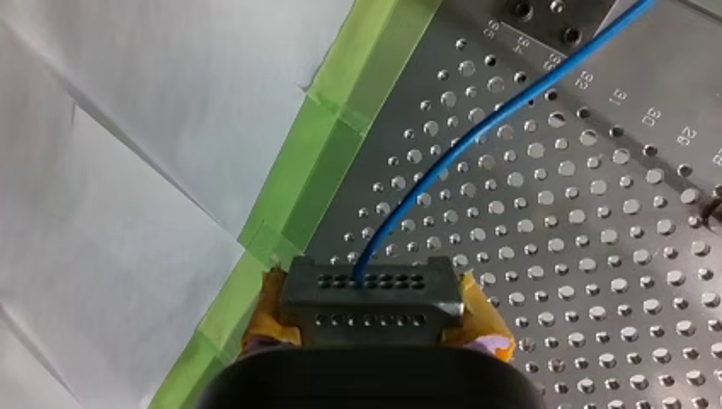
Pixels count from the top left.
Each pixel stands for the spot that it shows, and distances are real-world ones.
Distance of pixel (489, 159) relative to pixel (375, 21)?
11.2 centimetres.
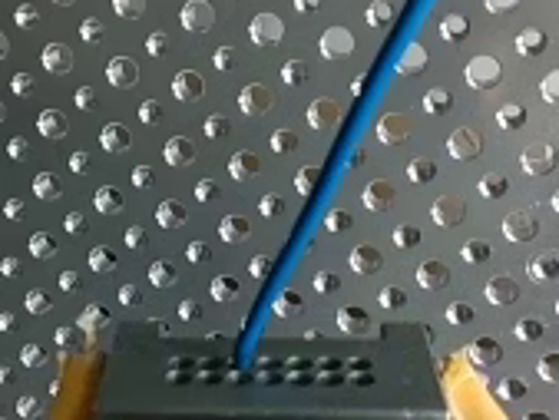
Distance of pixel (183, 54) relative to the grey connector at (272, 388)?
17.8 centimetres.
